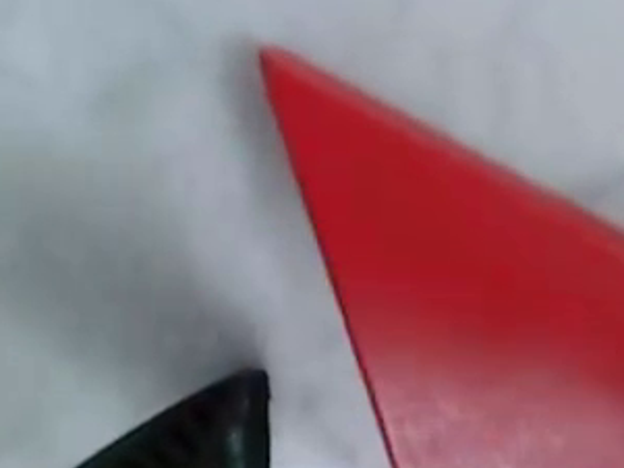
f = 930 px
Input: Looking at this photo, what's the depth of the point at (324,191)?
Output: Somewhere near 110 millimetres.
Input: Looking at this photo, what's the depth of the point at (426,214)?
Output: Somewhere near 112 millimetres.
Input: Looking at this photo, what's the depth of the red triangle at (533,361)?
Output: Somewhere near 116 millimetres.
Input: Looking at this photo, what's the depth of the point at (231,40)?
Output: Somewhere near 106 millimetres.
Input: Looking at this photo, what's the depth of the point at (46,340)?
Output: Somewhere near 120 millimetres.
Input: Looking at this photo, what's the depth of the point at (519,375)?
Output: Somewhere near 117 millimetres.
